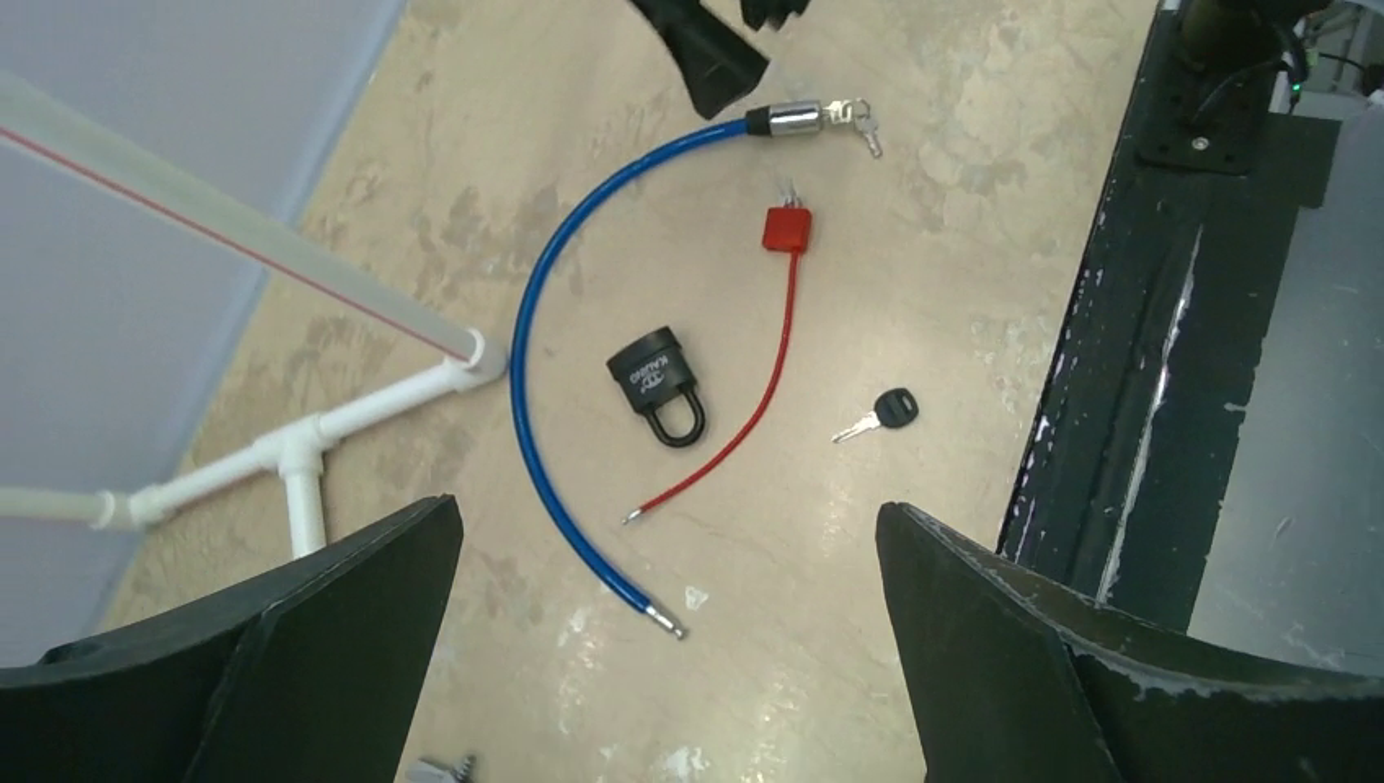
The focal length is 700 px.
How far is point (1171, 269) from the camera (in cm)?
46.7
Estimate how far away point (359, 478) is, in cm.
60.3
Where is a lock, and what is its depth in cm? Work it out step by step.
Position in the image: (650, 371)
Endpoints: (634, 341), (696, 440)
Span in pixels = √((696 − 634)² + (440 − 341)²) = 117 px
Actual span ≈ 8.9 cm
Depth = focal length × actual span ÷ span in pixels = 700 × 8.9 ÷ 117 = 53.2 cm
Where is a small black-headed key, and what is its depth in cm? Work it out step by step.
Position in the image: (896, 406)
Endpoints: (833, 439), (915, 398)
Span in pixels = √((915 − 833)² + (439 − 398)²) = 92 px
Actual span ≈ 6.4 cm
Depth = focal length × actual span ÷ span in pixels = 700 × 6.4 ÷ 92 = 48.7 cm
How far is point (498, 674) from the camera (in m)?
0.525
